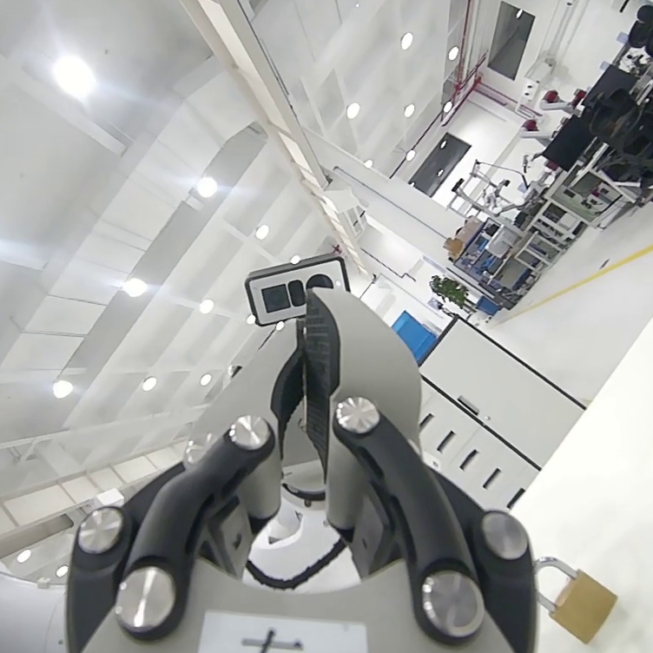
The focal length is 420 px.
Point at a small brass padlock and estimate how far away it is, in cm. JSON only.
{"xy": [582, 594], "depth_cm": 31.3}
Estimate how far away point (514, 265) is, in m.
5.09
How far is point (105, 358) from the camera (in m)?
4.07
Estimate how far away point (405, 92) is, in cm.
518.8
